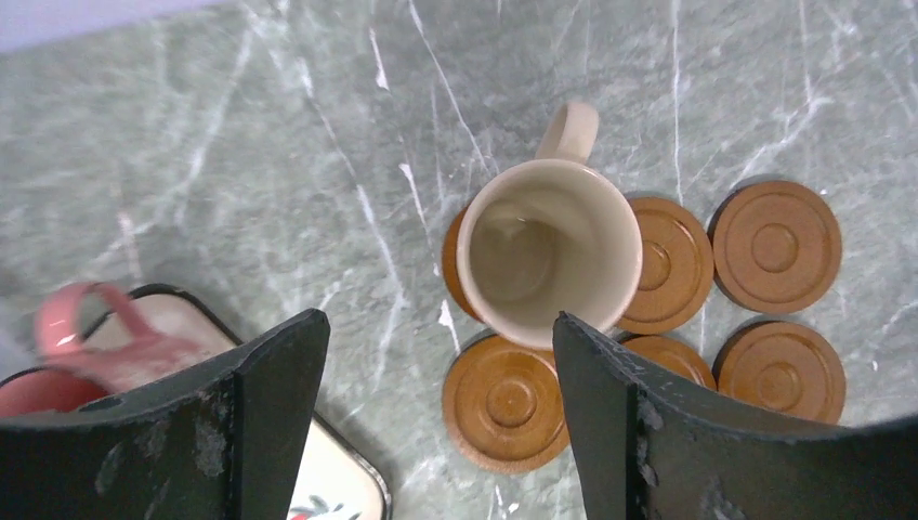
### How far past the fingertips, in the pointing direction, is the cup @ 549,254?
approx. 6.2in

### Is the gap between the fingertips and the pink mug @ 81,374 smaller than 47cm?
yes

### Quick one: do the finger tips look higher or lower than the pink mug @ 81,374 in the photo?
higher

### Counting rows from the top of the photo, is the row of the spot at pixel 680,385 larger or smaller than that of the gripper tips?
larger

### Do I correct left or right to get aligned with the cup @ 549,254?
right

